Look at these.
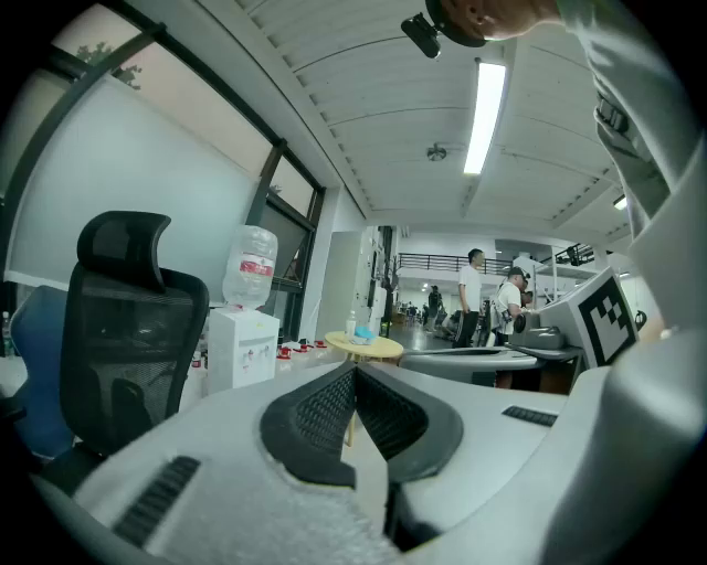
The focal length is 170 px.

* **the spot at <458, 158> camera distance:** 5.3 ft
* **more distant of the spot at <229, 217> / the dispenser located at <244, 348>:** The spot at <229, 217>
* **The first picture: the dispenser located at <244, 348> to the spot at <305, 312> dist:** 4.3 ft
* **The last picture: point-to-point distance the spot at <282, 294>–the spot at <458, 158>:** 9.3 ft
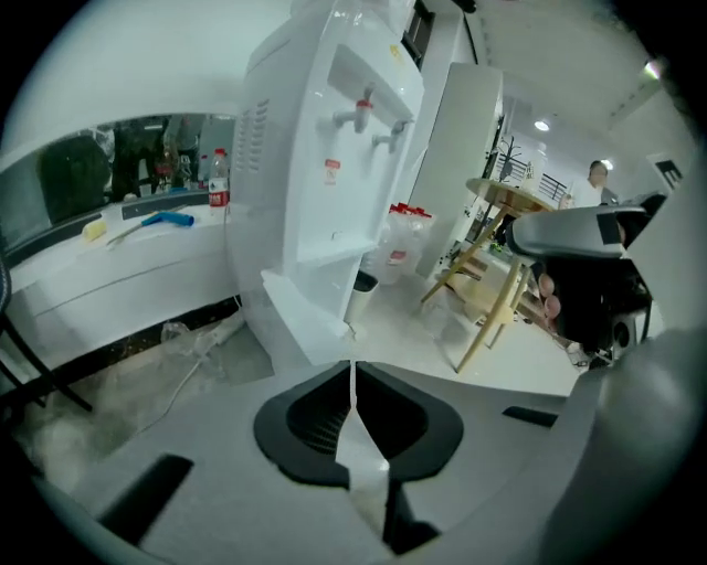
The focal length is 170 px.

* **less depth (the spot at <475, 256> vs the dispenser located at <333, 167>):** The dispenser located at <333, 167>
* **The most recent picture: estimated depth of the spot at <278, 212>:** 0.7 ft
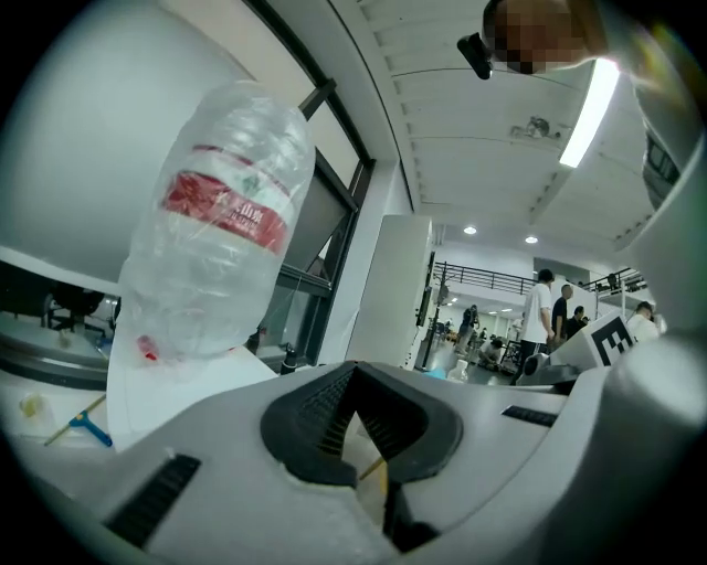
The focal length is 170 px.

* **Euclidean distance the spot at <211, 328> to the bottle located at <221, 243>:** 0.4 ft
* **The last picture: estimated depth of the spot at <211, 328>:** 0.6 ft
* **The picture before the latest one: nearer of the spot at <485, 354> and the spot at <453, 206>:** The spot at <485, 354>
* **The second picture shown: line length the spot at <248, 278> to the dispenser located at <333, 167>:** 1.0 ft
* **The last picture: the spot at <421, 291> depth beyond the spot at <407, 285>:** 0.6 ft
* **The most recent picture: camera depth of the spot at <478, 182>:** 5.6 ft
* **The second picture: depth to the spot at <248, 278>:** 1.2 ft
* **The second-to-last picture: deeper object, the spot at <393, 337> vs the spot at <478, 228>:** The spot at <478, 228>
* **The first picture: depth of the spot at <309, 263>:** 7.1 ft
